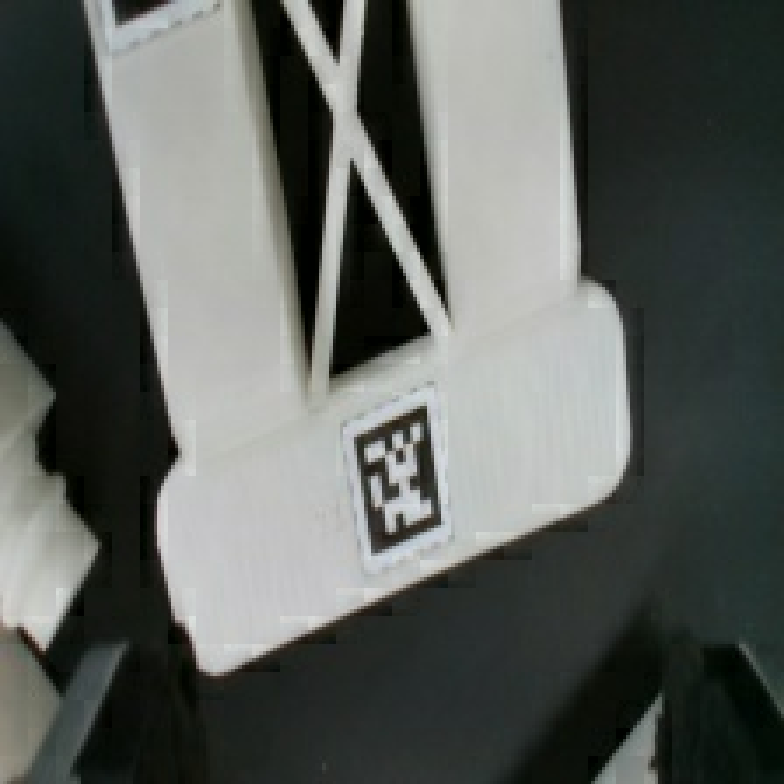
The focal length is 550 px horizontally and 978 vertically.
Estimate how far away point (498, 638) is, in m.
0.179
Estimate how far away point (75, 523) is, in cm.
14.8
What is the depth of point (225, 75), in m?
0.123
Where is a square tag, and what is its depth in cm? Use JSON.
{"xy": [397, 453], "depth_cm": 14.5}
